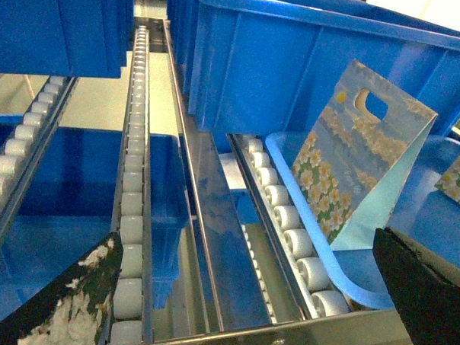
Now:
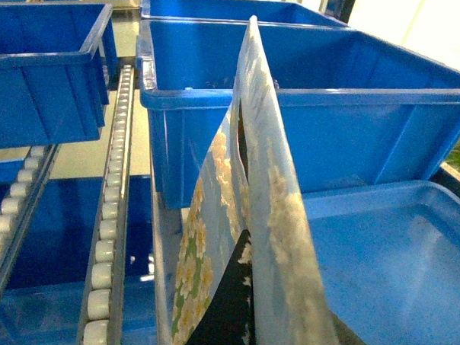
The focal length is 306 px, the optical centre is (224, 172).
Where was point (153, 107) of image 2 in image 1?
[211, 3]
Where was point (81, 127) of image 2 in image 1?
[104, 62]
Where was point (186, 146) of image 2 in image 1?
[232, 57]
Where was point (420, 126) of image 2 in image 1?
[445, 74]
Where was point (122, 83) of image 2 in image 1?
[137, 39]
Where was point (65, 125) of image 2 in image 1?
[89, 55]
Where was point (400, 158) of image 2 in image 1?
hidden
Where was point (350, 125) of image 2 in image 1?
[384, 61]
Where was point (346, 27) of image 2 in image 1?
[366, 1]
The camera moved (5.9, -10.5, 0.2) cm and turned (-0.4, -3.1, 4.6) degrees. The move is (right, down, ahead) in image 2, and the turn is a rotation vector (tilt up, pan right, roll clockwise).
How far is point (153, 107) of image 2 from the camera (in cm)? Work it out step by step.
In image 1: (211, 3)
Lens distortion: small
Corrected for the turn = (211, 3) rotated by (0.4, 3.1, -4.6) degrees = (214, 1)
Parallax in y = 1 - 107 = -106 px
Pixels from centre = 1 - 172 = -171 px
Depth = (focal length · move down - pixels from centre · move ahead) / parallax = (306 · (-10.5) - (-171) · 0.2) / (-106) = (-3213 - (-34.2)) / (-106) = -3178.8 / (-106) = 30.0 cm
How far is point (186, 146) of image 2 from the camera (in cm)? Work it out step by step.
In image 1: (232, 57)
Lens distortion: small
Corrected for the turn = (232, 57) rotated by (0.4, 3.1, -4.6) degrees = (239, 53)
Parallax in y = 53 - 146 = -93 px
Pixels from centre = 53 - 172 = -119 px
Depth = (focal length · move down - pixels from centre · move ahead) / parallax = (306 · (-10.5) - (-119) · 0.2) / (-93) = (-3213 - (-23.8)) / (-93) = -3189.2 / (-93) = 34.3 cm
